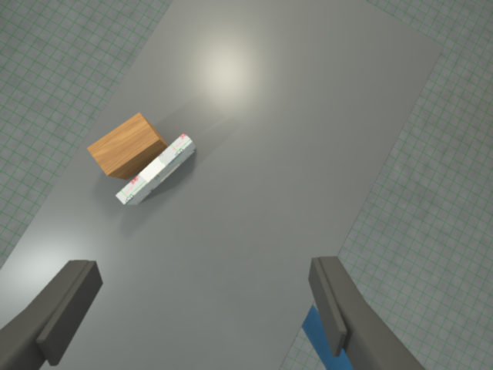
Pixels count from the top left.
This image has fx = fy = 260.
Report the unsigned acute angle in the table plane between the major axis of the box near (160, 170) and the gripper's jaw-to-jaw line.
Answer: approximately 44 degrees
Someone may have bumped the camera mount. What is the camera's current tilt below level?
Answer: approximately 85 degrees
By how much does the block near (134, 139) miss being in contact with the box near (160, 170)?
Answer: approximately 1.4 centimetres
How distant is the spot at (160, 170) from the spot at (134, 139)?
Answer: approximately 6.2 centimetres
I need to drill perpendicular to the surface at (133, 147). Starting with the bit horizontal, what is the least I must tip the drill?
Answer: approximately 90 degrees
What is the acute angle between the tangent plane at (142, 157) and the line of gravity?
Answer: approximately 0 degrees
